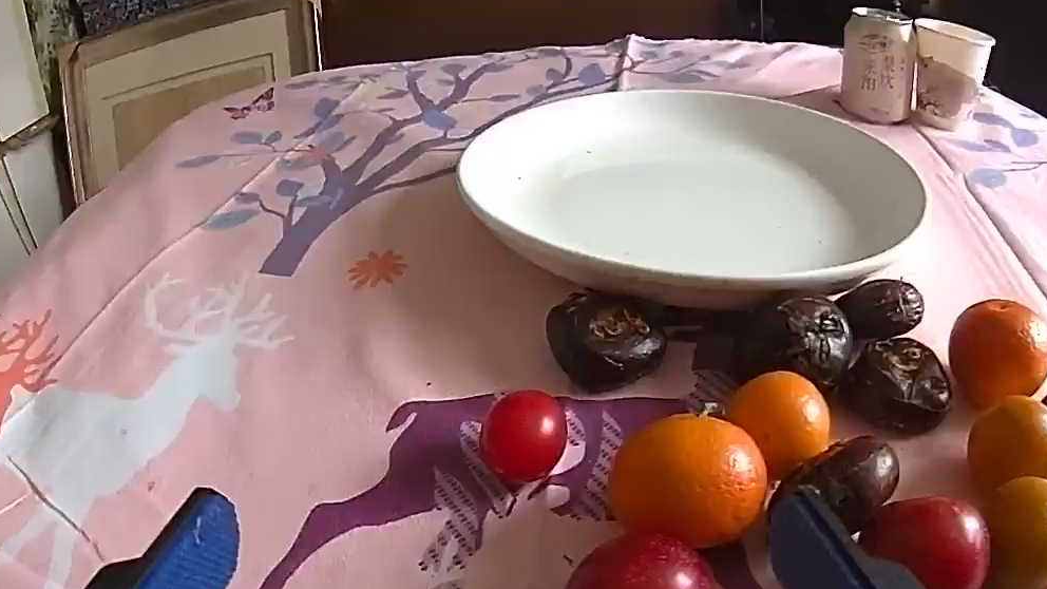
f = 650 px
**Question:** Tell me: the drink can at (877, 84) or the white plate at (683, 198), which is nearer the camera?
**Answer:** Should be the white plate.

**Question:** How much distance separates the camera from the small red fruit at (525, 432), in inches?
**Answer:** 8.0 in or so.

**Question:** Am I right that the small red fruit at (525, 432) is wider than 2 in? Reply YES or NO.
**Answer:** NO.

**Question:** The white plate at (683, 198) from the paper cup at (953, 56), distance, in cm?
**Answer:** The distance is about 29.9 cm.

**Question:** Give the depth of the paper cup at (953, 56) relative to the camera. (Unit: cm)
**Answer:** Looks like 39.9 cm.

